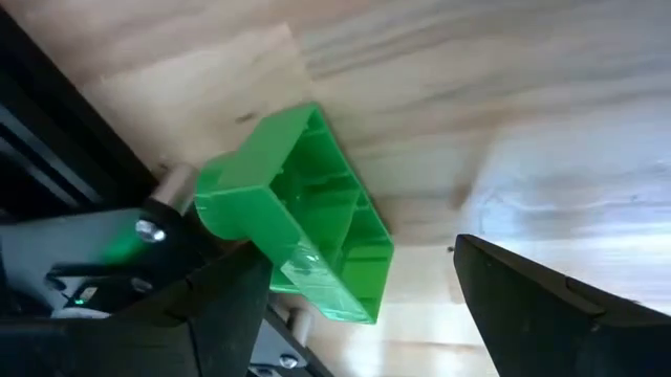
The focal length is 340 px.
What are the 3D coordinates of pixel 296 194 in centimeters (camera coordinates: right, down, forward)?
(-1.3, 0.1, 10.2)

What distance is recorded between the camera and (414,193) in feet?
0.357

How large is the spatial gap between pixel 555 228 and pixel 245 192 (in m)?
0.097

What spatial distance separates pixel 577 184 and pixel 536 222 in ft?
0.060

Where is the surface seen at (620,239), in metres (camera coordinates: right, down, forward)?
(0.089, 0.015, 0.106)

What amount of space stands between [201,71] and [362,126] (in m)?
0.046

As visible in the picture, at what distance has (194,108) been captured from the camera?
0.101 metres

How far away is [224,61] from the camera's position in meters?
0.088

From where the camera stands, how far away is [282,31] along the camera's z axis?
7.9cm

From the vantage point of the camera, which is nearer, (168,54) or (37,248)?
(168,54)

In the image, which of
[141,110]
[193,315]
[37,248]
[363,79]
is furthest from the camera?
[37,248]

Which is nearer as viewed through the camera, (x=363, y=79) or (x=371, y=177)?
(x=363, y=79)

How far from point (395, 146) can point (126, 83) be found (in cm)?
8.1

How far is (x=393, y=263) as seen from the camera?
13.9 centimetres

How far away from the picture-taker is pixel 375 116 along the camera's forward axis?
91mm

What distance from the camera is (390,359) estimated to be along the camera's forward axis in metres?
0.224

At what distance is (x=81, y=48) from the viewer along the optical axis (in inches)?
3.66

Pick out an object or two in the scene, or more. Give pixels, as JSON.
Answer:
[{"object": "small green plastic brick", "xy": [299, 214]}]
